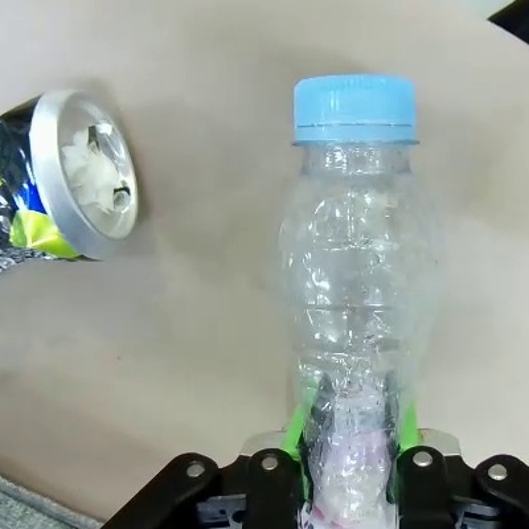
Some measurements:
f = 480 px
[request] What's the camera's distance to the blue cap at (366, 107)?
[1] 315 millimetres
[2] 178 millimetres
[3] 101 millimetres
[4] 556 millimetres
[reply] 3
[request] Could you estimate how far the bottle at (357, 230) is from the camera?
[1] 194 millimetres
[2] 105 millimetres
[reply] 2
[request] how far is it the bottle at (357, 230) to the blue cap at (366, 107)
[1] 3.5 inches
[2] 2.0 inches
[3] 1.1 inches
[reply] 3
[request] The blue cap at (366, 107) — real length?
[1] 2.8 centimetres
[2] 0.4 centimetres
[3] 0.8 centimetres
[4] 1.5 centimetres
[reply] 1
